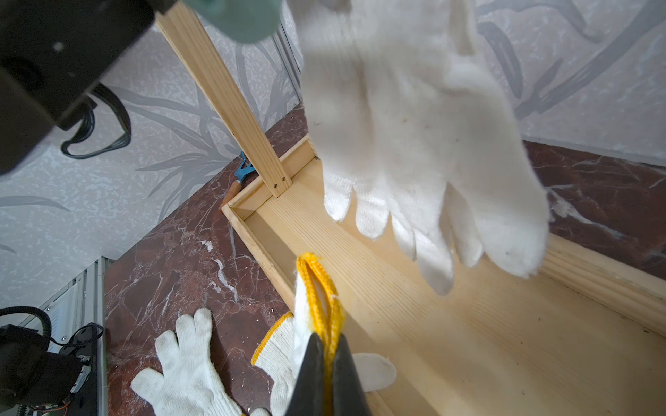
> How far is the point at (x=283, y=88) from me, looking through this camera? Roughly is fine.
Around 75 centimeters.
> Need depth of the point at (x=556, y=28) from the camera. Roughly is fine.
30 centimeters, roughly.
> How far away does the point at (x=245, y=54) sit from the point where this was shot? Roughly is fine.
The point at (x=245, y=54) sits about 65 centimeters away.
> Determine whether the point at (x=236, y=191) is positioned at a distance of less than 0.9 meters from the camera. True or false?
True
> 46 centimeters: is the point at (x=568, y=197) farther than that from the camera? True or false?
False
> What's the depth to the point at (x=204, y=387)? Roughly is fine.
About 31 centimeters.
